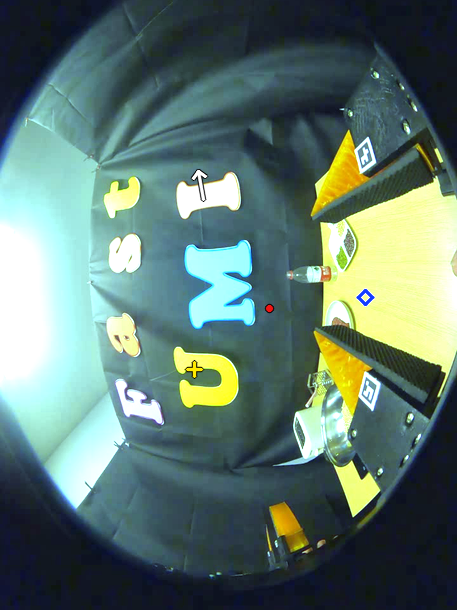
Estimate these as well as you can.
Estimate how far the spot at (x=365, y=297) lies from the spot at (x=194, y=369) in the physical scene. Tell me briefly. About 822 millimeters, straight-line.
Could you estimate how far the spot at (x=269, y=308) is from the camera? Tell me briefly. I'd estimate 816 millimeters.
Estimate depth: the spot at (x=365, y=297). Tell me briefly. Close to 472 millimeters.
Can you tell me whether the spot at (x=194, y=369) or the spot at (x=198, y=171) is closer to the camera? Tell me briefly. The spot at (x=198, y=171) is nearer the lens.
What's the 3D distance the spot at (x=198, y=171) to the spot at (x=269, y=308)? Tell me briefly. Around 675 millimeters.
